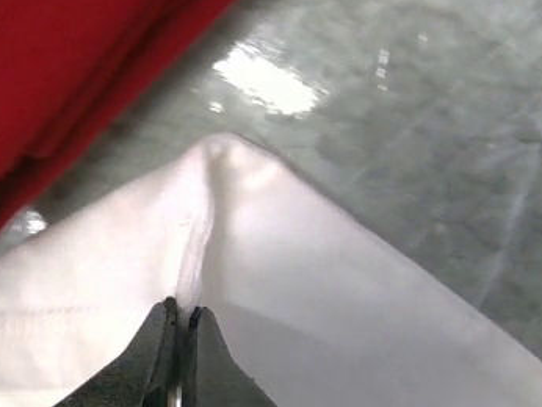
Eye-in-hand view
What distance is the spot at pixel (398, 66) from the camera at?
The depth is 5.9 in.
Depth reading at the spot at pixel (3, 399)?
6.4 in.
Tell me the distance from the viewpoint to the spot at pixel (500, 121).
The depth is 5.8 in.
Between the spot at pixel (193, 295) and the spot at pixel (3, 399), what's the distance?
Around 2.6 in, point to point.
